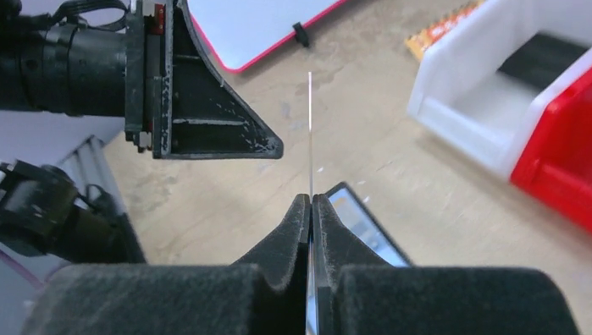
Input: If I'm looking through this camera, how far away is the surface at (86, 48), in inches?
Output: 8.8 inches
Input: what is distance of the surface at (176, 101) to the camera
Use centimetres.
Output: 23.0 centimetres
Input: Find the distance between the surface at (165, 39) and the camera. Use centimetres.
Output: 21.9 centimetres
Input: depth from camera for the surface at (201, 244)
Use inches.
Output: 17.1 inches
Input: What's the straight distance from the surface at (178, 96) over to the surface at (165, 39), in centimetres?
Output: 3.4 centimetres
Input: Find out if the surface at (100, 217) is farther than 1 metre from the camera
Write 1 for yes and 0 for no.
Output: 0
